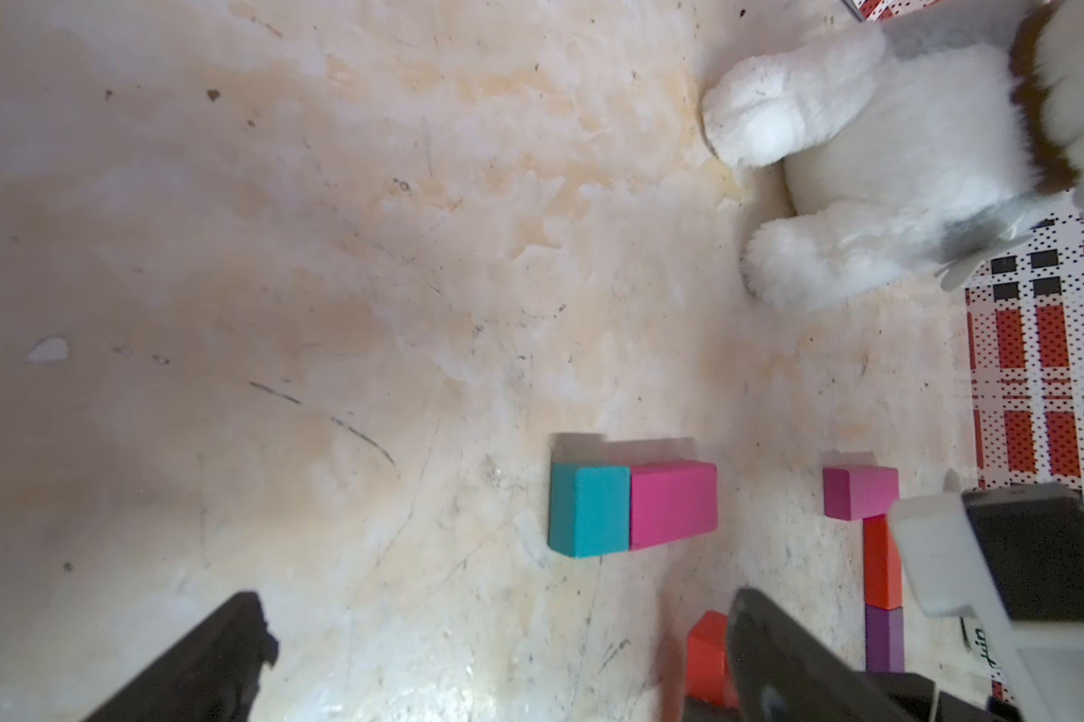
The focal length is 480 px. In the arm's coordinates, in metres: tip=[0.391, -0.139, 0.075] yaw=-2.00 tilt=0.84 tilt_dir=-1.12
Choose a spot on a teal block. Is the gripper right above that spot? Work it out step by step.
Teal block: at (588, 507)
Where the gripper would land: (373, 548)
Offset right in the image ≈ 0.075 m
Offset up in the image ≈ 0.006 m
Image right, in the arm's axes = (cos(yaw), sin(yaw)) = (cos(-2.00), sin(-2.00)) = (-0.416, -0.909)
Image up, in the arm's axes = (-sin(yaw), cos(yaw)) = (0.909, -0.416)
Move = offset right · image right + offset up · image up = 0.075 · (-0.416, -0.909) + 0.006 · (0.909, -0.416) = (-0.026, -0.071) m
Goal = tip + move = (0.391, -0.139) + (-0.026, -0.071) = (0.365, -0.210) m
Distance to move = √((-0.026)² + (-0.071)²) = 0.076 m
Lined up (within 0.02 m)? 0.076 ≥ 0.02, so no
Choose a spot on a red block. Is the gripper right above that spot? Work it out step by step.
Red block: at (880, 549)
Where the gripper would land: (373, 548)
Offset right in the image ≈ 0.368 m
Offset up in the image ≈ -0.050 m
Image right, in the arm's axes = (cos(yaw), sin(yaw)) = (cos(-2.00), sin(-2.00)) = (-0.416, -0.909)
Image up, in the arm's axes = (-sin(yaw), cos(yaw)) = (0.909, -0.416)
Move = offset right · image right + offset up · image up = 0.368 · (-0.416, -0.909) + (-0.050) · (0.909, -0.416) = (-0.199, -0.314) m
Goal = tip + move = (0.391, -0.139) + (-0.199, -0.314) = (0.192, -0.453) m
Distance to move = √((-0.199)² + (-0.314)²) = 0.372 m
Lined up (within 0.02 m)? 0.372 ≥ 0.02, so no
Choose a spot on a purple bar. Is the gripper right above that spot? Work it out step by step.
Purple bar: at (884, 650)
Where the gripper would land: (373, 548)
Offset right in the image ≈ 0.362 m
Offset up in the image ≈ -0.111 m
Image right, in the arm's axes = (cos(yaw), sin(yaw)) = (cos(-2.00), sin(-2.00)) = (-0.416, -0.909)
Image up, in the arm's axes = (-sin(yaw), cos(yaw)) = (0.909, -0.416)
Move = offset right · image right + offset up · image up = 0.362 · (-0.416, -0.909) + (-0.111) · (0.909, -0.416) = (-0.251, -0.283) m
Goal = tip + move = (0.391, -0.139) + (-0.251, -0.283) = (0.140, -0.422) m
Distance to move = √((-0.251)² + (-0.283)²) = 0.378 m
Lined up (within 0.02 m)? 0.378 ≥ 0.02, so no
